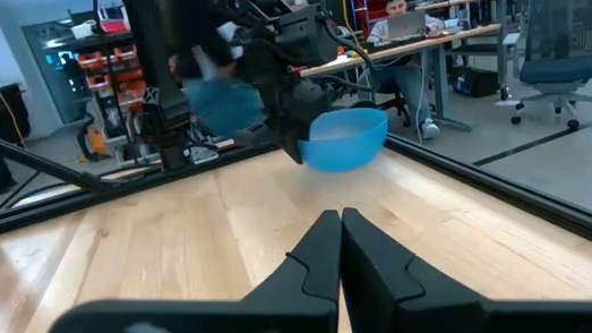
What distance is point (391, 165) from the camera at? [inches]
Around 22.7 in.
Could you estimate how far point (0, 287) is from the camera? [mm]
Around 481 mm.
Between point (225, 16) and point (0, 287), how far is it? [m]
Around 0.464 m.
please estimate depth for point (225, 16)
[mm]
Around 497 mm.
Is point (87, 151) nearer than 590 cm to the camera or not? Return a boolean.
True
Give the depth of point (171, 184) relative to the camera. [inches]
Around 27.7 in.
